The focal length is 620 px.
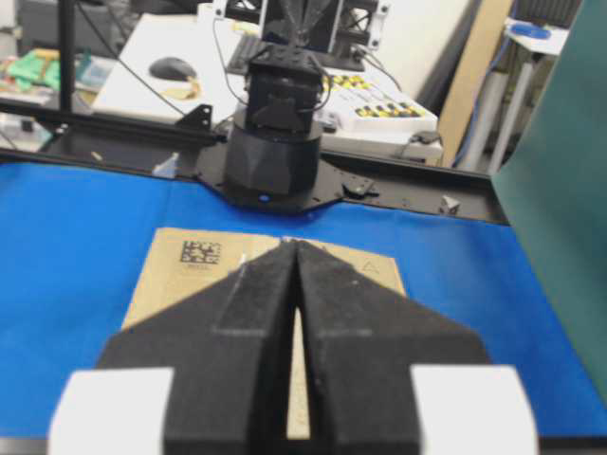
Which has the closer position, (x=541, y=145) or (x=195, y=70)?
(x=541, y=145)

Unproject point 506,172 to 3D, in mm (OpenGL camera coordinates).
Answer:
(321, 97, -952)

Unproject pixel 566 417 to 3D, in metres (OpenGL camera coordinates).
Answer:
(0.244, -0.166, -0.562)

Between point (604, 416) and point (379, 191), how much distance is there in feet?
1.476

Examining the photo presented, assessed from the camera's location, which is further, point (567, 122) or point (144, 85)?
point (144, 85)

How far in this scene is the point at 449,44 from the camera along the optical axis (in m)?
2.970

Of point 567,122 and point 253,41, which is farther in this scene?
point 253,41

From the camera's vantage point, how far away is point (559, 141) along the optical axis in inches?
31.70

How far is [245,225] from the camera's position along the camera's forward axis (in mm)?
756

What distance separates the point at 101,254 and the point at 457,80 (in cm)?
259.1

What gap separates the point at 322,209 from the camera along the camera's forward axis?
82.7 centimetres

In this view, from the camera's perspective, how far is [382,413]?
0.222 ft

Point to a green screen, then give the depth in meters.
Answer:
(560, 238), 0.743 meters

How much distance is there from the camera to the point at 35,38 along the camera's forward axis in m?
3.387

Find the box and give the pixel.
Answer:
(171, 275)

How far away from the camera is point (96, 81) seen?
9.961 ft

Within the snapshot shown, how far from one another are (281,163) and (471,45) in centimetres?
234.7

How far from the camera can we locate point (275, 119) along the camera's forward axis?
2.546 feet

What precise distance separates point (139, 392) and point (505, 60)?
10.248ft
